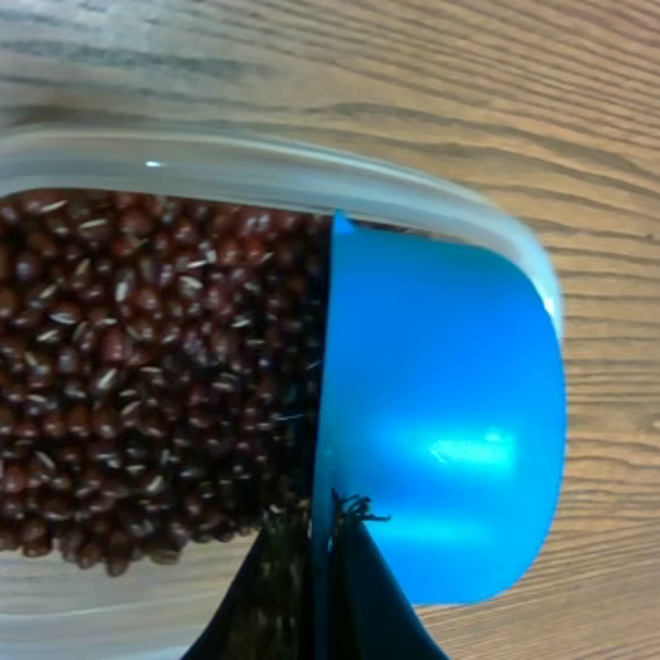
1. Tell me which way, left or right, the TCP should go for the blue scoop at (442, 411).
Right
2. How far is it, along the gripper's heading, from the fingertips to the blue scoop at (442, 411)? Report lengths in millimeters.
18 mm
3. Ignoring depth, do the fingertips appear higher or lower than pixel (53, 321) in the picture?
Lower
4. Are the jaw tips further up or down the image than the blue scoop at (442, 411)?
Down
